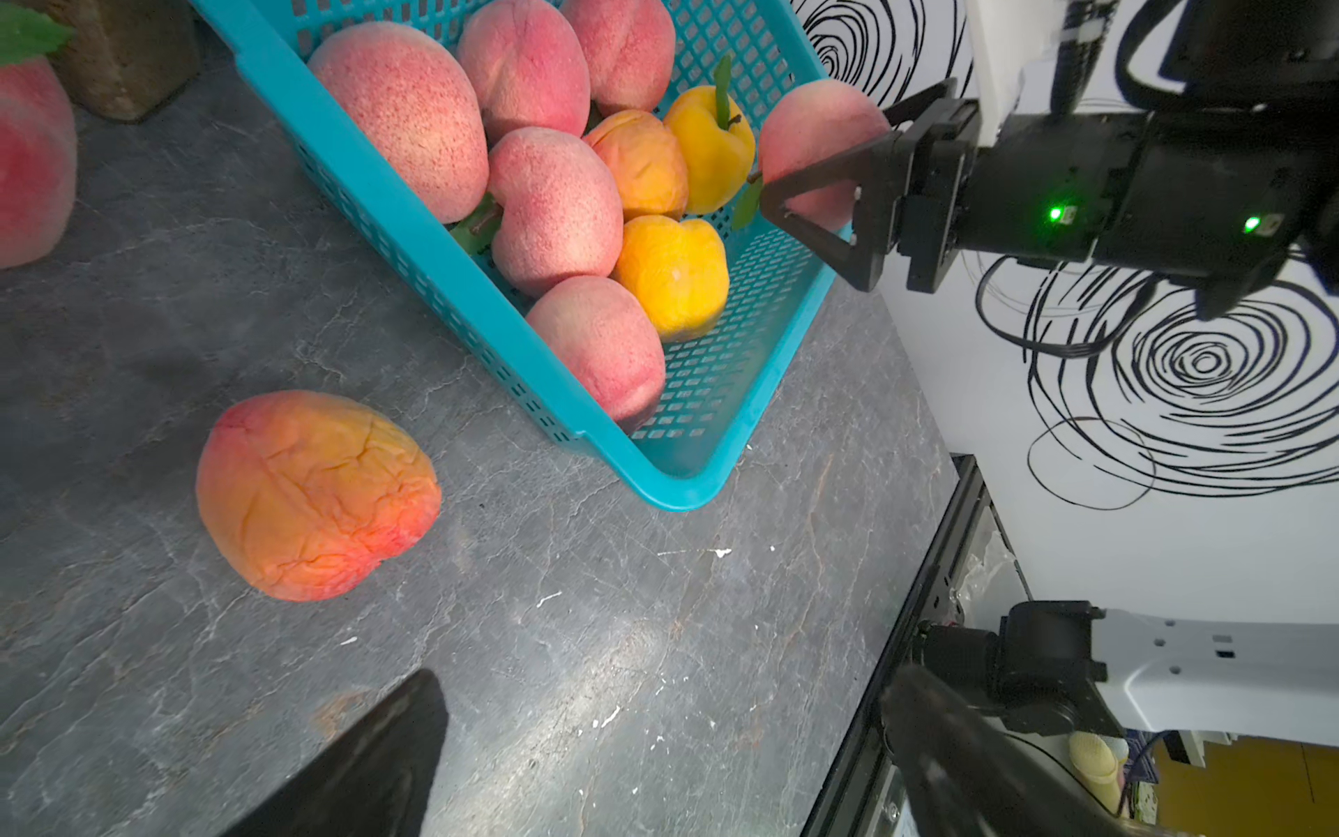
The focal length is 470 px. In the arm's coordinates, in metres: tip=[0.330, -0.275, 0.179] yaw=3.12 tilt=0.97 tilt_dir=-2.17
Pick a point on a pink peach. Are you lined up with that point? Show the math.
Pink peach: pixel (819, 137)
Spot straight below the gripper: (445, 625)
Gap right in the picture ≈ 0.119 m
Gap up in the picture ≈ 0.226 m
Picture right, in the arm's axes = (cos(yaw), sin(yaw)) = (cos(3.12), sin(3.12)) = (-1.000, 0.022)
Picture up, in the arm's axes = (-sin(yaw), cos(yaw)) = (-0.022, -1.000)
Move = gap right × picture right + gap up × picture up = 0.119 × (-1.000, 0.022) + 0.226 × (-0.022, -1.000) = (-0.124, -0.223) m
Goal = tip + move = (0.330, -0.275) + (-0.124, -0.223) = (0.206, -0.498) m
Length of the move = √((-0.124)² + (-0.223)²) = 0.255 m
Lined up (within 0.02 m)? 0.255 ≥ 0.02, so no
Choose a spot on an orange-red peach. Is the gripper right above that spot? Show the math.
Orange-red peach: pixel (317, 497)
Spot straight below the gripper: (445, 625)
Gap right in the picture ≈ -0.060 m
Gap up in the picture ≈ 0.045 m
Picture right, in the arm's axes = (cos(yaw), sin(yaw)) = (cos(3.12), sin(3.12)) = (-1.000, 0.022)
Picture up, in the arm's axes = (-sin(yaw), cos(yaw)) = (-0.022, -1.000)
Move = gap right × picture right + gap up × picture up = -0.060 × (-1.000, 0.022) + 0.045 × (-0.022, -1.000) = (0.059, -0.046) m
Goal = tip + move = (0.330, -0.275) + (0.059, -0.046) = (0.389, -0.321) m
Length of the move = √(0.059² + (-0.046)²) = 0.075 m
Lined up (within 0.02 m)? 0.075 ≥ 0.02, so no
